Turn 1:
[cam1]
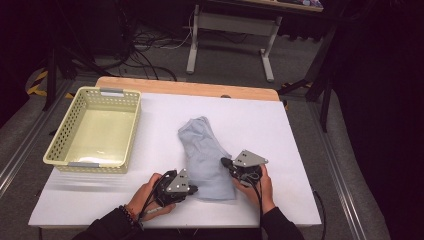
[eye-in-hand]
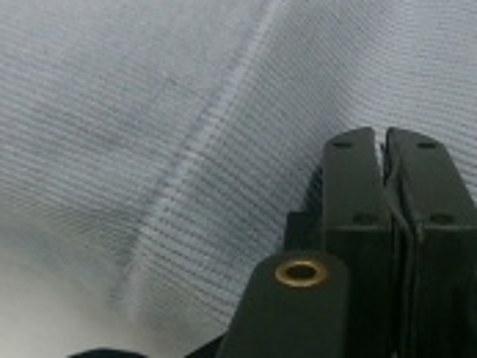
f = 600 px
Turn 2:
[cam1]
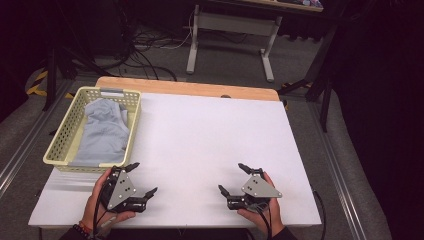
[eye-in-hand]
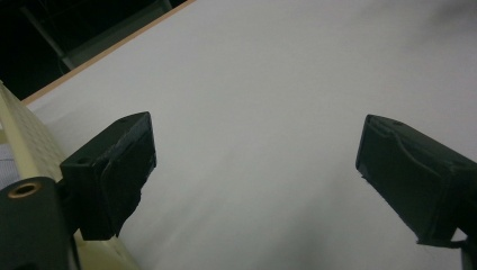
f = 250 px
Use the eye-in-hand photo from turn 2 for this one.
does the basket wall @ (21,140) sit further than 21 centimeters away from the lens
No
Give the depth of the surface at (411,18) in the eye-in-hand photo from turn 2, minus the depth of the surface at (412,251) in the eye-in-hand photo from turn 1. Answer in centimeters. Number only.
16.3
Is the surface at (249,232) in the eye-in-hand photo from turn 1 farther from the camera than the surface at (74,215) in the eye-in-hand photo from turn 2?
Yes
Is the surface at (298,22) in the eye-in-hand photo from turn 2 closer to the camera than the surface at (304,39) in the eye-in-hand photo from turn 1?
No
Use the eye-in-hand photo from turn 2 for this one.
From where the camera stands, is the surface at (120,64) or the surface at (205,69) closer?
surface at (205,69)
